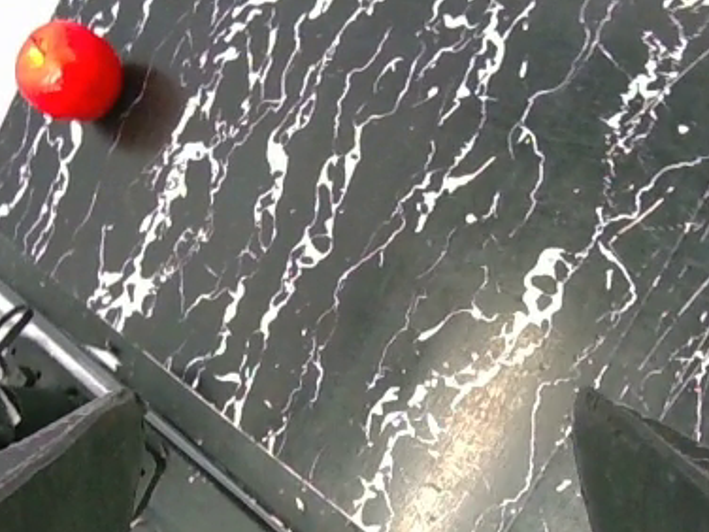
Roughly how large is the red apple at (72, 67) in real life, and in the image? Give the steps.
True size ≈ 7.1 cm
Endpoints: (44, 110), (94, 35)
Size in pixels = √((94 − 44)² + (110 − 35)²) = 90 px
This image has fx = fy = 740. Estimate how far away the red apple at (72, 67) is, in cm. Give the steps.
Depth = focal length × true size ÷ size in pixels = 740 × 7.1 ÷ 90 = 58.4 cm
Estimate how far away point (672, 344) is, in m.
0.382
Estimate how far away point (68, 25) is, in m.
0.571
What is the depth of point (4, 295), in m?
0.650
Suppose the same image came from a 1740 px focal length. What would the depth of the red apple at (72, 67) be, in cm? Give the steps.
Depth = focal length × true size ÷ size in pixels = 1740 × 7.1 ÷ 90 = 137.3 cm
